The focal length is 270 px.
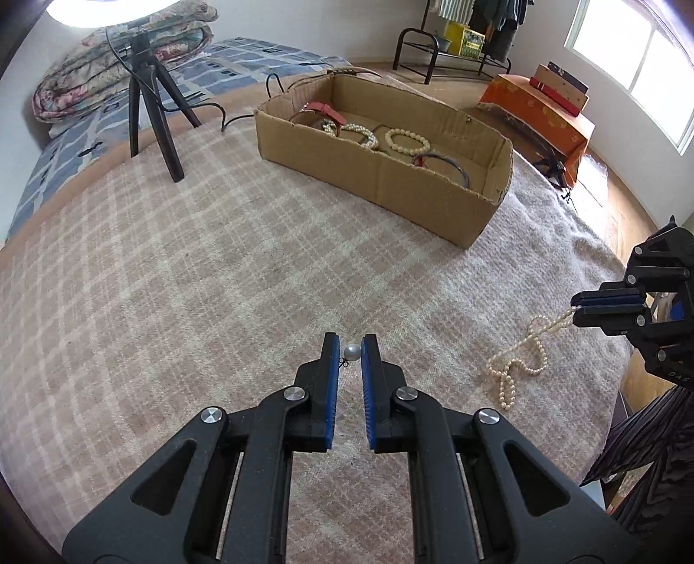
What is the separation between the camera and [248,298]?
0.610ft

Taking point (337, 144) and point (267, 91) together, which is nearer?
point (337, 144)

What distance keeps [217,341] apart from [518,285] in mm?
266

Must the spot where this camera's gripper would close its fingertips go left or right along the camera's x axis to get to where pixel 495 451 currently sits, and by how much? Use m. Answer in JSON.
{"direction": "right", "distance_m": 0.039}

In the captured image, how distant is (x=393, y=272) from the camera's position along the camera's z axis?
21.1 cm

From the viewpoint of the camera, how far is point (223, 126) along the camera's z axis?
0.305 m

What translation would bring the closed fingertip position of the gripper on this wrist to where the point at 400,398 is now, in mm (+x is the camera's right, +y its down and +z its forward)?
(17, 4, -54)

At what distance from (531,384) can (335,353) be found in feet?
0.603

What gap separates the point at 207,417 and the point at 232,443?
1.1 centimetres

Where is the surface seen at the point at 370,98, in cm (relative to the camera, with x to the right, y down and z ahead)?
(3.1, -24.2, 31.3)

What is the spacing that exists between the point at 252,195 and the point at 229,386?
0.574ft

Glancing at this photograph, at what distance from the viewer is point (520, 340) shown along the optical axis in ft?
0.630

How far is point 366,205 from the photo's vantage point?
245mm

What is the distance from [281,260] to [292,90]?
21.9 centimetres

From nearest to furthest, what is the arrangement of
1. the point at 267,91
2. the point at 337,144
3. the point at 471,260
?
the point at 337,144 → the point at 471,260 → the point at 267,91

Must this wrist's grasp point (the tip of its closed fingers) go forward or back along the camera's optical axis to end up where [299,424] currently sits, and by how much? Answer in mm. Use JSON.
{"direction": "back", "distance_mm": 60}

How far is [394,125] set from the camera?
0.326 meters

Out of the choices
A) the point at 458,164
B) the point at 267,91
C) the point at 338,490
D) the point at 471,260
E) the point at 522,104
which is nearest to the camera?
the point at 338,490

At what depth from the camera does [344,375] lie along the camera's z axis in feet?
0.549

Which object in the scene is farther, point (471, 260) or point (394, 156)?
point (394, 156)

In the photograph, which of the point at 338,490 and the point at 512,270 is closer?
the point at 338,490

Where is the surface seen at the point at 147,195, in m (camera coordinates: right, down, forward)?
(-0.229, -0.090, 0.232)

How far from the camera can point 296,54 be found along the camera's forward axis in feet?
2.059

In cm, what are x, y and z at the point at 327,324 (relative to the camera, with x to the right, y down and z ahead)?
(-1.4, 3.5, 18.5)

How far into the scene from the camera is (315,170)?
0.821ft

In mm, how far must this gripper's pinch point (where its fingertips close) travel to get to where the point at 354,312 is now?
62

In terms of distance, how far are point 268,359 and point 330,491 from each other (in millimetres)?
98
